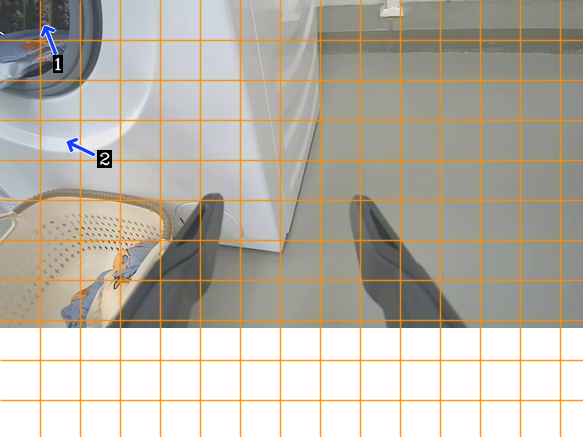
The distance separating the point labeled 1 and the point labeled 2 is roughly 8 in.
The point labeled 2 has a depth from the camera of 16 in.
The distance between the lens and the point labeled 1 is 18 in.
